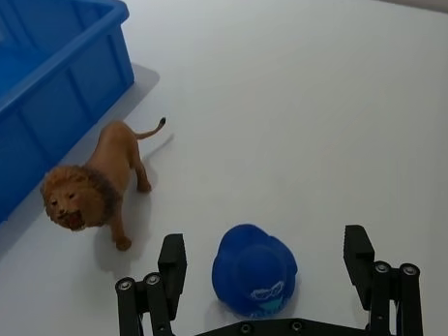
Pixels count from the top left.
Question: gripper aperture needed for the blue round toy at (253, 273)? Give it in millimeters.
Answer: 46 millimeters

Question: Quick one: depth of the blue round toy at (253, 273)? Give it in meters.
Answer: 0.190 meters

